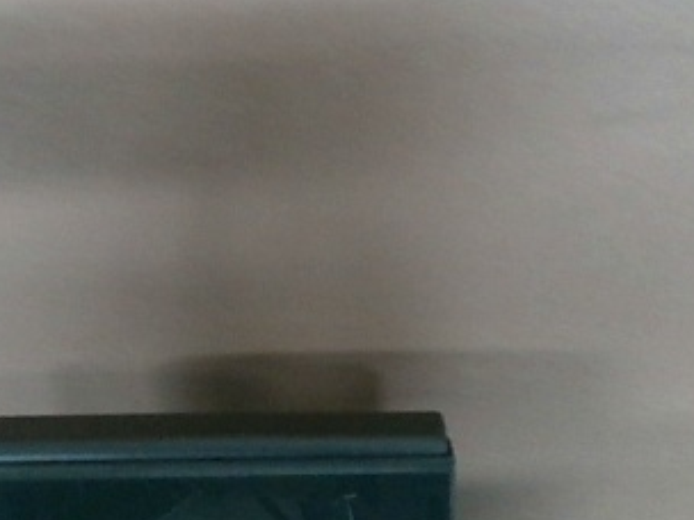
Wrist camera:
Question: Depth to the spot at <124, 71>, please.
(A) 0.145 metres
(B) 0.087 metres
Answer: A

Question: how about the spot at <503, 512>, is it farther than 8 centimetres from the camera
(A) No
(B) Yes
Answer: B

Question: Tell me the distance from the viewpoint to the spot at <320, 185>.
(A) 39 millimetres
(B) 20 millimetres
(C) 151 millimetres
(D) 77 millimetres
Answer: C

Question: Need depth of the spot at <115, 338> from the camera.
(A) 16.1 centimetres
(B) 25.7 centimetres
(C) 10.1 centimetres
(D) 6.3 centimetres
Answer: A

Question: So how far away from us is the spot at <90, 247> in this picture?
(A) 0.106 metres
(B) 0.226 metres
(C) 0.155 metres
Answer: C

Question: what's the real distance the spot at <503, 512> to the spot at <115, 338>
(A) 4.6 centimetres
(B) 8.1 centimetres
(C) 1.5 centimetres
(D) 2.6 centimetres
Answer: B

